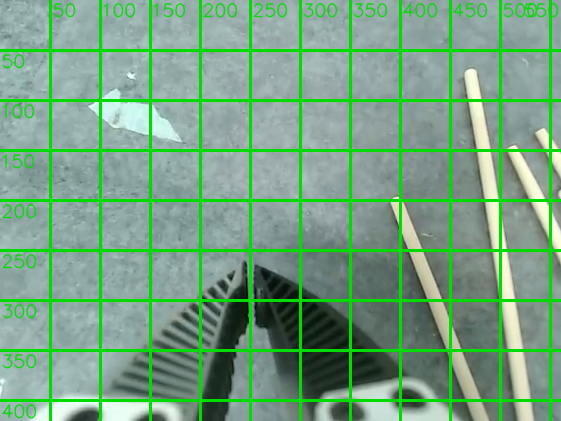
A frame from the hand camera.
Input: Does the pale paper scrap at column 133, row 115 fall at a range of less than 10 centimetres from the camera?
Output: no
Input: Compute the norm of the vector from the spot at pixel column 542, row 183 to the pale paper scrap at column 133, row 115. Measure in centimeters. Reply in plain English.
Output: 16.8 centimetres
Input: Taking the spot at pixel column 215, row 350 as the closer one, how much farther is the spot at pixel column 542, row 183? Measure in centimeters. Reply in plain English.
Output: Approximately 6.8 centimetres.
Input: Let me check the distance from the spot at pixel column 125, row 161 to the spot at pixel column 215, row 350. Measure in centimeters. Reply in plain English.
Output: Roughly 9.7 centimetres.
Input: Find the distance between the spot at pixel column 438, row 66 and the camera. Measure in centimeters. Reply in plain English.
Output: Maybe 17.3 centimetres.
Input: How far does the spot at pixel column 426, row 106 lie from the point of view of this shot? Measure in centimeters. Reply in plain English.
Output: Around 16.9 centimetres.
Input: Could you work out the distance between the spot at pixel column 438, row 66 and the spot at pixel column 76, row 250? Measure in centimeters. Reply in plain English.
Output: 16.8 centimetres
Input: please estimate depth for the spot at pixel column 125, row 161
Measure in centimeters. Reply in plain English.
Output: Around 16.0 centimetres.
